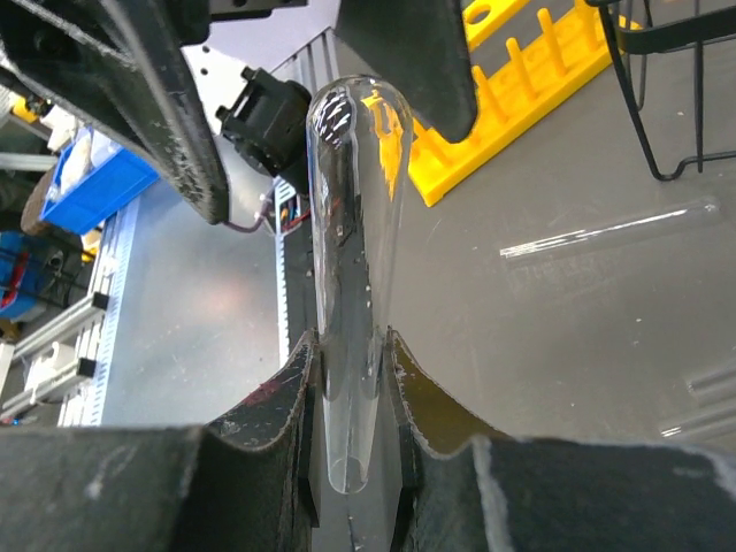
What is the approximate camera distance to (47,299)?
9.366 ft

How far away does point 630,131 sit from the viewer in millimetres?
359

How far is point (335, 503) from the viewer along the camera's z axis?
0.372 meters

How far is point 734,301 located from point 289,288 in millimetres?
394

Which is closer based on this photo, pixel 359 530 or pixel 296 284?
pixel 359 530

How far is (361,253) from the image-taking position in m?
0.083

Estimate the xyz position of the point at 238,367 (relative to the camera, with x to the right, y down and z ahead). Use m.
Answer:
(-0.145, 0.098, 0.505)

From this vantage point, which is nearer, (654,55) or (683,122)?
(683,122)

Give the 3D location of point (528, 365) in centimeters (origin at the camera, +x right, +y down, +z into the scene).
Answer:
(11.9, 6.3, 33.3)

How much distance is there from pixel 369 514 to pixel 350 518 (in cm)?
1.9

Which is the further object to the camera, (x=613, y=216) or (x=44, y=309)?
(x=44, y=309)

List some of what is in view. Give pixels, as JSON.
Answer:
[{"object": "glass tube", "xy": [351, 288]}]

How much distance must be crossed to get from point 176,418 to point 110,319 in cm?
29.0

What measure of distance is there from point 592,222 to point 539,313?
8.2 cm

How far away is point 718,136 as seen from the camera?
1.047ft

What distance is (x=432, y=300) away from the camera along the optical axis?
1.322ft

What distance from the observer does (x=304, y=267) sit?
51.0cm

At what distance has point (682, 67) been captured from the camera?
1.161 ft
